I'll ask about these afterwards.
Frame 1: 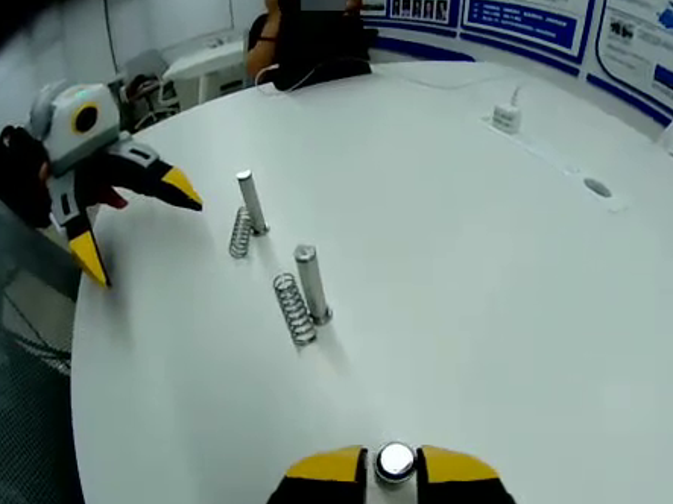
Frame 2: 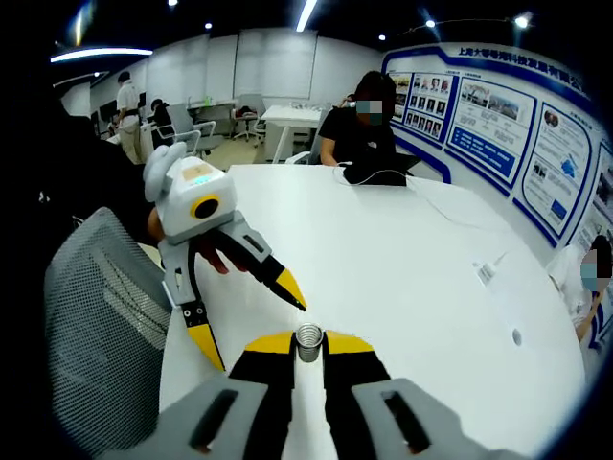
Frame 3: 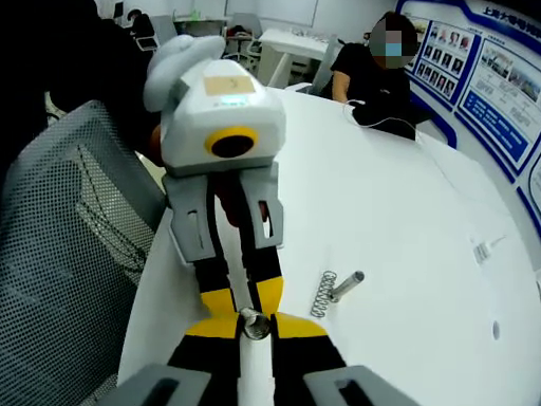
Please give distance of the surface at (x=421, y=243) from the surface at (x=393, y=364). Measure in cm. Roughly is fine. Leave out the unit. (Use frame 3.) 20
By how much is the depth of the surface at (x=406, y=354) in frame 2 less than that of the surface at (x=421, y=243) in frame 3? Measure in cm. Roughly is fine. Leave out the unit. 9
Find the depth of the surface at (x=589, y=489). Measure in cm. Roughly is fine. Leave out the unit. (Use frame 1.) 10
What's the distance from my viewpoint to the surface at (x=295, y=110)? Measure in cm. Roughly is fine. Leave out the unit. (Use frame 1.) 51
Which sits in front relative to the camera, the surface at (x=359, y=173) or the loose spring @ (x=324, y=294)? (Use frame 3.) loose spring @ (x=324, y=294)
